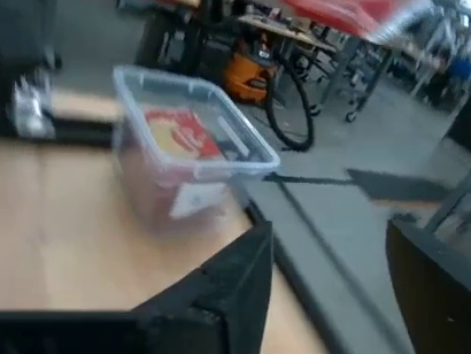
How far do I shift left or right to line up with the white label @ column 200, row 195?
left by 131 mm
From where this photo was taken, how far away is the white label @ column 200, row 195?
roughly 487 mm
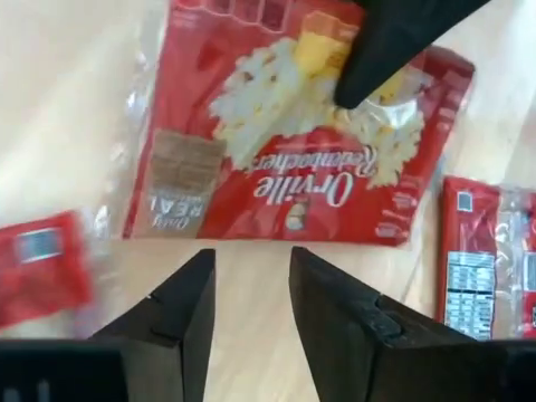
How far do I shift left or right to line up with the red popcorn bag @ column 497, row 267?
right by 177 mm
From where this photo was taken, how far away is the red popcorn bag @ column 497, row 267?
roughly 243 mm
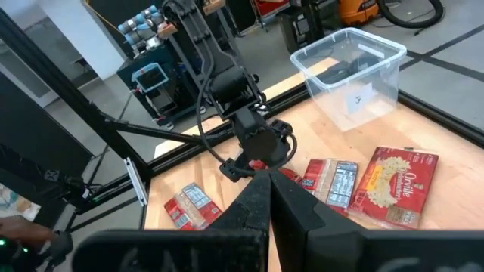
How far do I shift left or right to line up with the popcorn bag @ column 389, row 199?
right by 238 mm
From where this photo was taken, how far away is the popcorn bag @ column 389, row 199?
roughly 413 mm
